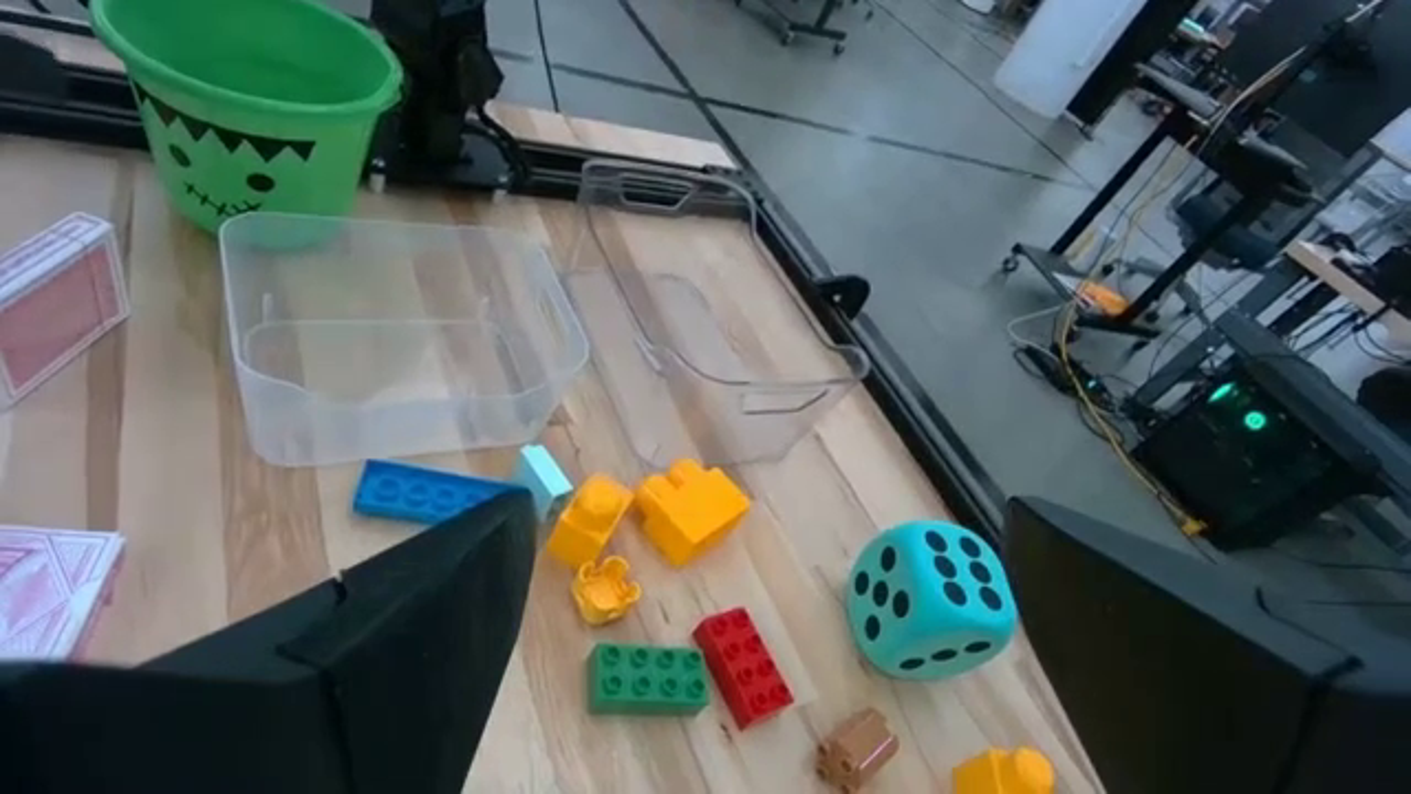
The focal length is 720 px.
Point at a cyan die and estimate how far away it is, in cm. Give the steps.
Pixel: (933, 618)
Edge pixels: (905, 523), (950, 673)
Span in the image = √((950 − 905)² + (673 − 523)²) = 157 px
Actual span ≈ 10.5 cm
Depth = focal length × actual span / span in the image = 720 × 10.5 / 157 = 48.2 cm
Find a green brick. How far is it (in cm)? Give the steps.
Pixel: (644, 680)
Edge pixels: (589, 679), (704, 679)
Span in the image = 704 − 589 = 115 px
Actual span ≈ 6.6 cm
Depth = focal length × actual span / span in the image = 720 × 6.6 / 115 = 41.3 cm
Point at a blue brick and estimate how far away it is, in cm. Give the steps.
Pixel: (541, 475)
Edge pixels: (520, 449), (560, 510)
Span in the image = √((560 − 520)² + (510 − 449)²) = 73 px
Actual span ≈ 4.7 cm
Depth = focal length × actual span / span in the image = 720 × 4.7 / 73 = 46.4 cm
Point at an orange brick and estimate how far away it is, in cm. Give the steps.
Pixel: (693, 503)
Edge pixels: (653, 540), (720, 473)
Span in the image = √((720 − 653)² + (540 − 473)²) = 95 px
Actual span ≈ 6.7 cm
Depth = focal length × actual span / span in the image = 720 × 6.7 / 95 = 50.8 cm
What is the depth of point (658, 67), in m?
3.896
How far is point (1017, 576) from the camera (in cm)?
10.2
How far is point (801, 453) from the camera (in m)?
0.615
